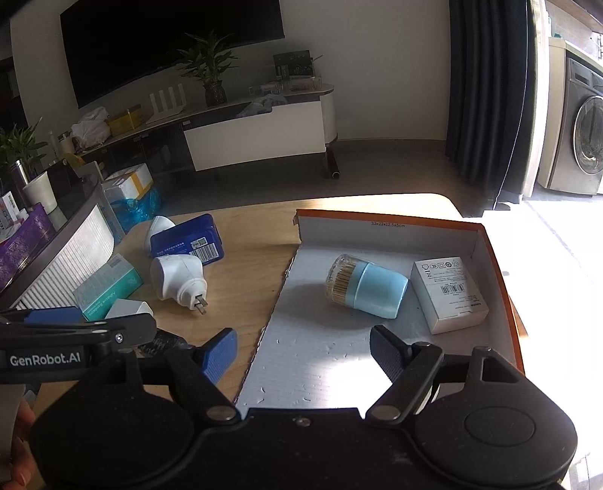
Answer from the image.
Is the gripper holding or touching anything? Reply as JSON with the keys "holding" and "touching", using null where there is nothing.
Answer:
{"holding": null, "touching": null}
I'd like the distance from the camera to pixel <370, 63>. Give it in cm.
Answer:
119.8 centimetres
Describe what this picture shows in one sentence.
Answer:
A black gripper is open over a wooden table that has an open shallow box and various small household items on it, in a room with a wall-mounted TV and a washing machine in the background.
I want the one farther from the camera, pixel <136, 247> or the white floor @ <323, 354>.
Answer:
pixel <136, 247>
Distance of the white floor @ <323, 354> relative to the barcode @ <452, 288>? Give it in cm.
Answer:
14.1 centimetres
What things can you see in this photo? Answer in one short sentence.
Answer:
A shallow box with a toothpick container and a small white box in it, a white plug adapter, a dark blue box, potted plants, a TV, dark curtains and a washing machine.
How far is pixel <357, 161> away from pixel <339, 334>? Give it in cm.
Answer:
140.6 centimetres
